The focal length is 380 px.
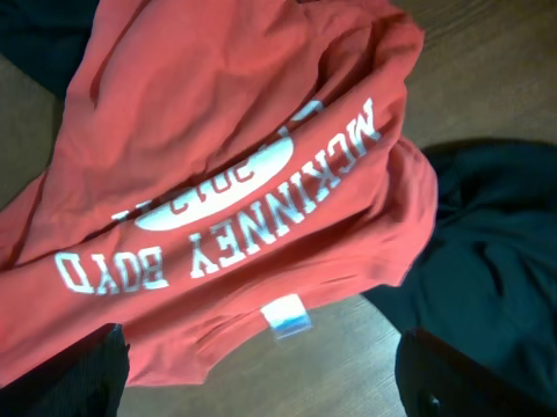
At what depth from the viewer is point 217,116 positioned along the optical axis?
33.3 cm

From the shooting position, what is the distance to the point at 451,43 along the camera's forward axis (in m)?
0.375

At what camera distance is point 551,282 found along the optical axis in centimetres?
36.0

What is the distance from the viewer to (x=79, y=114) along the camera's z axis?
0.320 m

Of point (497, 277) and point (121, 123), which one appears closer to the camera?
point (121, 123)

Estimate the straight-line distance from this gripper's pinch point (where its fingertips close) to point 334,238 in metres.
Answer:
0.250

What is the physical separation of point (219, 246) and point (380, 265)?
0.143 metres

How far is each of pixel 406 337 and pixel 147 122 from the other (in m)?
0.293

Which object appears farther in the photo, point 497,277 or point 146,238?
point 497,277

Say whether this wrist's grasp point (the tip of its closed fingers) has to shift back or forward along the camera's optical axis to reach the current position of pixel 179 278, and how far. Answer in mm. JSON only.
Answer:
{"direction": "forward", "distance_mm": 226}

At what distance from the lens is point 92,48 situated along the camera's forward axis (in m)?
0.319

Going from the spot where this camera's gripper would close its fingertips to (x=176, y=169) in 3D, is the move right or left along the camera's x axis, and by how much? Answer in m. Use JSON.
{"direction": "left", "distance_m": 0.085}

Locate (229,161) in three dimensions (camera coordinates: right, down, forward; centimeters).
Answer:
(-4.4, -4.2, 33.5)

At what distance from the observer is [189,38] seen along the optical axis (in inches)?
12.85

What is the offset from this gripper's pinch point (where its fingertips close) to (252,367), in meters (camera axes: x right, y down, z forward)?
(-0.020, 0.115, 0.258)

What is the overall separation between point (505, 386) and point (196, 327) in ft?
1.013

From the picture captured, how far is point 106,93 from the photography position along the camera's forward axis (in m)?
0.316

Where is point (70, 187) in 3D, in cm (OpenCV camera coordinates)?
(-18.5, -1.9, 32.5)

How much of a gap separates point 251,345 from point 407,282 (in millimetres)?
156

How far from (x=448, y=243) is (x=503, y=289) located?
68mm

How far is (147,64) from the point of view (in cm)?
32.1

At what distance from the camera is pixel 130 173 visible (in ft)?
1.078

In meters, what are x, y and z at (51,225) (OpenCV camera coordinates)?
(-0.199, 0.015, 0.319)

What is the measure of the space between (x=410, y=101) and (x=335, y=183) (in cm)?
12.1

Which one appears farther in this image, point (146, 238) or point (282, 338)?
point (282, 338)
